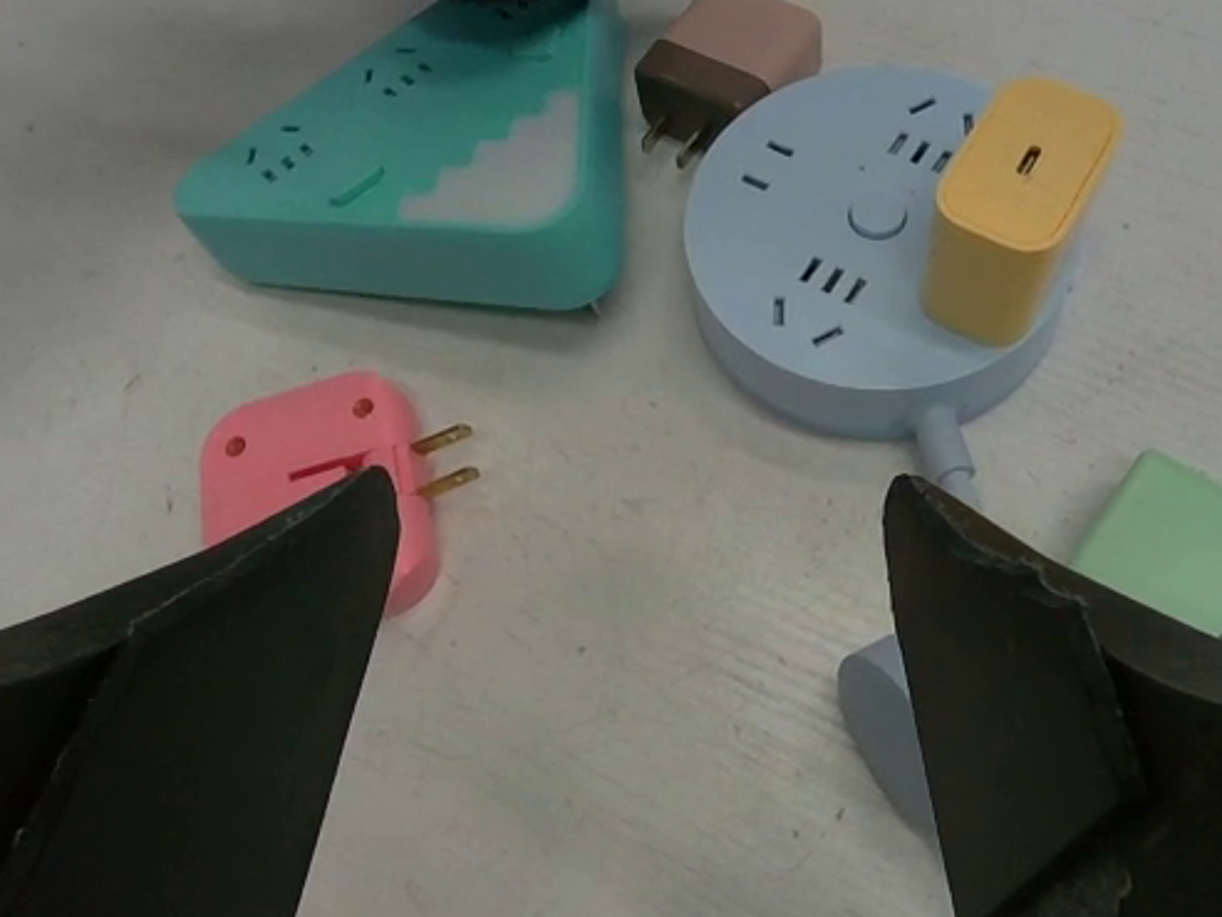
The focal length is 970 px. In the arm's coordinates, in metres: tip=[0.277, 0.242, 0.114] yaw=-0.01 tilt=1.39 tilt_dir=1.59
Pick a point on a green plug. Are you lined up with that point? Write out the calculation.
Green plug: at (1195, 556)
Where the gripper would land, going straight down: (709, 652)
Error right in the picture ≈ 0.106 m
Error up in the picture ≈ 0.010 m
Picture right, in the arm's axes = (cos(yaw), sin(yaw)) = (cos(-0.01), sin(-0.01)) = (1.000, -0.010)
Picture up, in the arm's axes = (-sin(yaw), cos(yaw)) = (0.010, 1.000)
Move = error right · picture right + error up · picture up = 0.106 · (1.000, -0.010) + 0.010 · (0.010, 1.000) = (0.106, 0.009) m
Goal = tip + move = (0.277, 0.242) + (0.106, 0.009) = (0.383, 0.251) m
Distance to move = √(0.106² + 0.009²) = 0.106 m
Lined up (within 0.02 m)? 0.106 ≥ 0.02, so no
